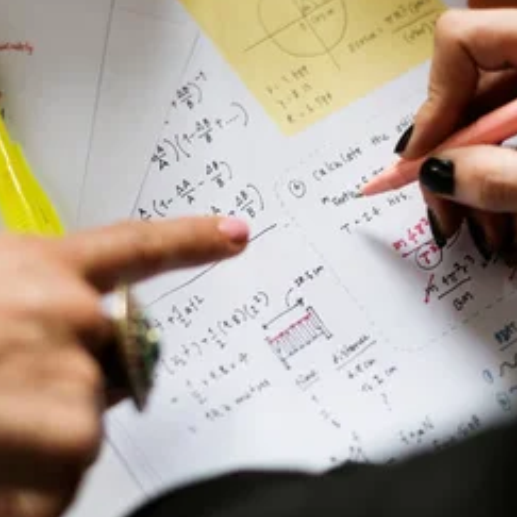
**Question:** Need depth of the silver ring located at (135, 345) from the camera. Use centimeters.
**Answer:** 36.5

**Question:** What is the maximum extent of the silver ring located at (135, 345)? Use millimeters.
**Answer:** 38

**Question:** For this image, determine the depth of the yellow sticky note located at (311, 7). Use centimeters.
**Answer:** 46.8

